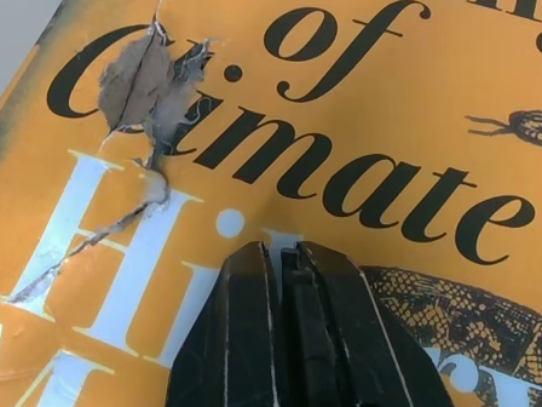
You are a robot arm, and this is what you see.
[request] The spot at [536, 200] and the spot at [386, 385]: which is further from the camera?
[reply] The spot at [536, 200].
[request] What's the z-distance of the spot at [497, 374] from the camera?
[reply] 4 inches.
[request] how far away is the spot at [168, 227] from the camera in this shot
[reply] 4 inches.
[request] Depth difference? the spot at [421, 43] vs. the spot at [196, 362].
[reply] 2 inches.
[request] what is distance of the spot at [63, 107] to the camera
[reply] 4 inches.
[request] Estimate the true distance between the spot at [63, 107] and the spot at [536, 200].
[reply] 4 inches.
